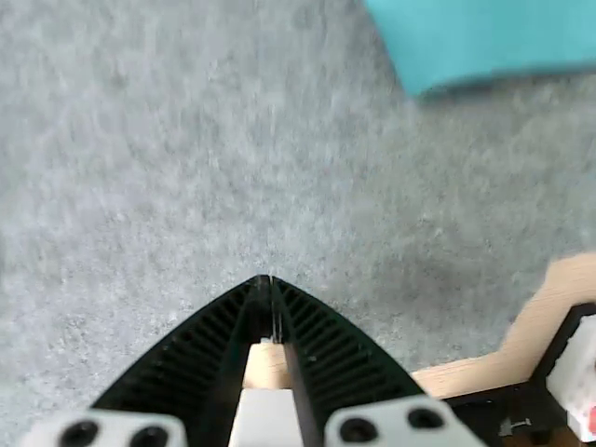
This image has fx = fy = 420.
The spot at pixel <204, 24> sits 20.8 centimeters from the camera.
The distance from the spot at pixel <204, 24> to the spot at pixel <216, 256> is 12.4 centimeters.
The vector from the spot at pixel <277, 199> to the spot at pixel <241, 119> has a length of 4.7 centimeters.
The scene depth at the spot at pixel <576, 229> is 24.1 centimeters.
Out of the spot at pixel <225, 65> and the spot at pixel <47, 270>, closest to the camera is the spot at pixel <225, 65>.
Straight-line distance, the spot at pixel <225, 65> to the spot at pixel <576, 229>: 21.4 centimeters.
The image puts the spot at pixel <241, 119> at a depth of 22.3 centimeters.
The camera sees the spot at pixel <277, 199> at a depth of 23.6 centimeters.
